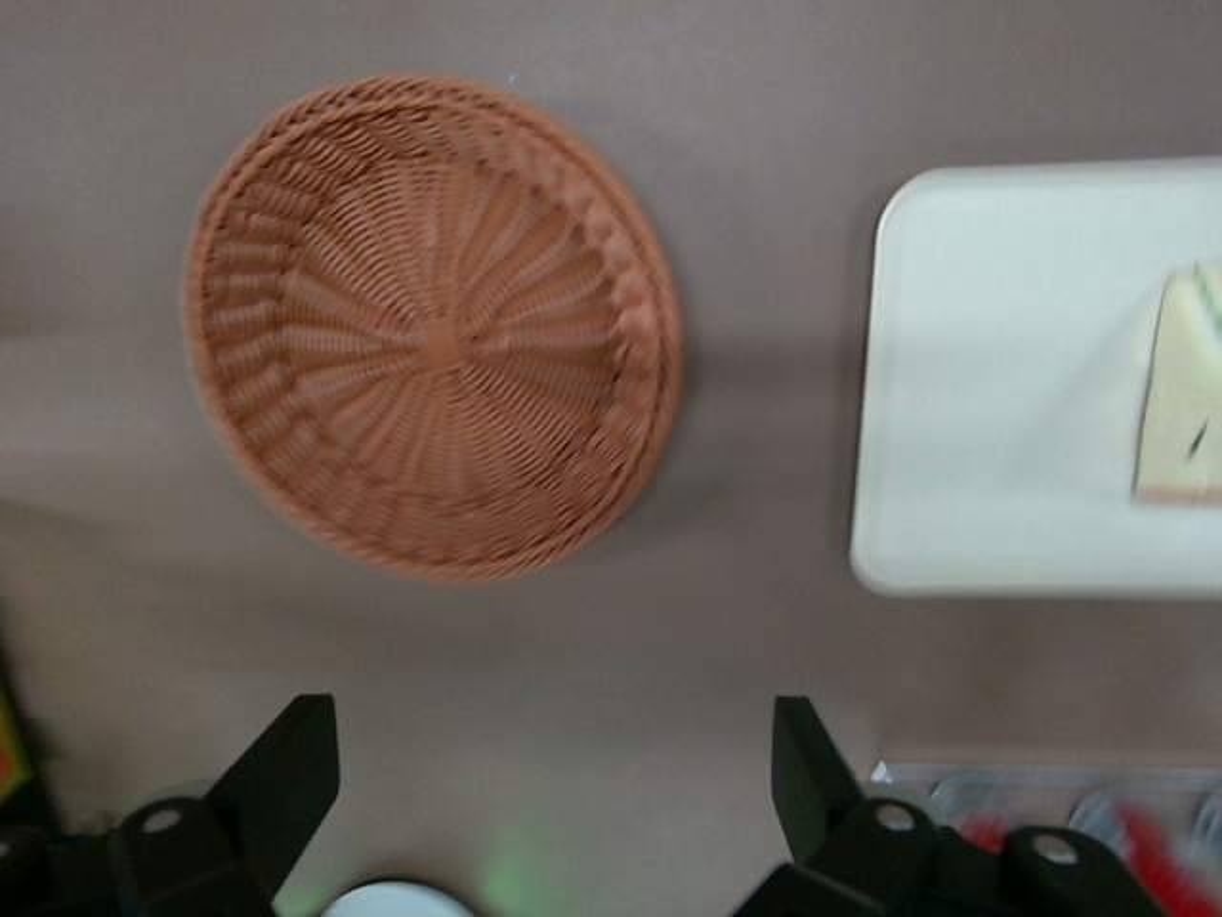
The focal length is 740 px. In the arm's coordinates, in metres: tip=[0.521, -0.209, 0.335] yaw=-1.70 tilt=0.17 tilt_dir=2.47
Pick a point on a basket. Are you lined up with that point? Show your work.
Basket: at (438, 323)
Going straight down, the gripper lands at: (635, 405)
Offset right in the picture: about -0.127 m
Offset up in the picture: about 0.044 m
Picture right, in the arm's axes = (cos(yaw), sin(yaw)) = (cos(-1.70), sin(-1.70)) = (-0.129, -0.992)
Picture up, in the arm's axes = (-sin(yaw), cos(yaw)) = (0.992, -0.129)
Move = offset right * picture right + offset up * picture up = -0.127 * (-0.129, -0.992) + 0.044 * (0.992, -0.129) = (0.060, 0.120) m
Target = tip + move = (0.521, -0.209) + (0.060, 0.120) = (0.581, -0.089) m
Length of the move = sqrt(0.060^2 + 0.120^2) = 0.134 m
Lined up (within 0.02 m)? 0.134 >= 0.02, so no
